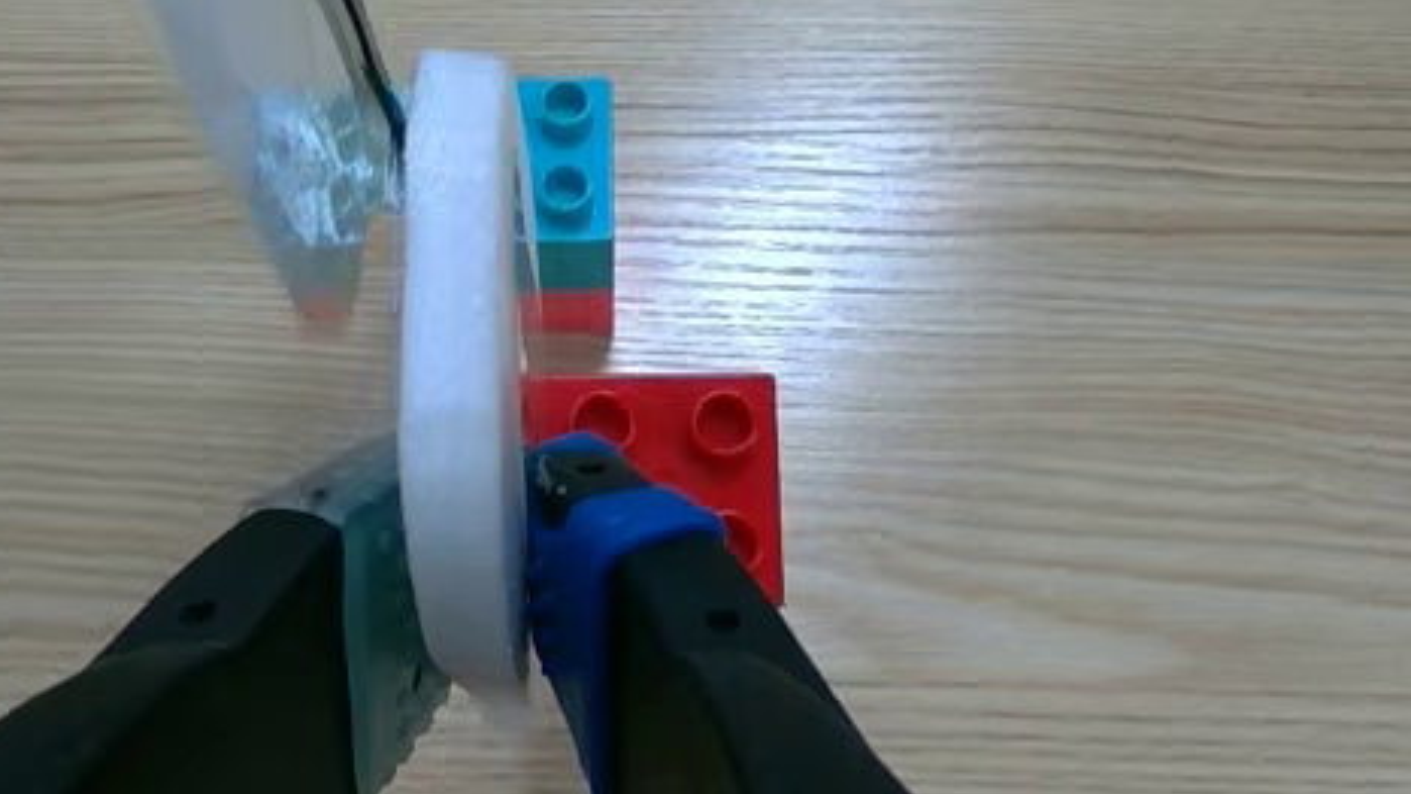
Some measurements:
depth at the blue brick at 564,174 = 20 centimetres
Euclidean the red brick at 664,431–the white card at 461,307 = 7 centimetres
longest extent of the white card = 5 centimetres
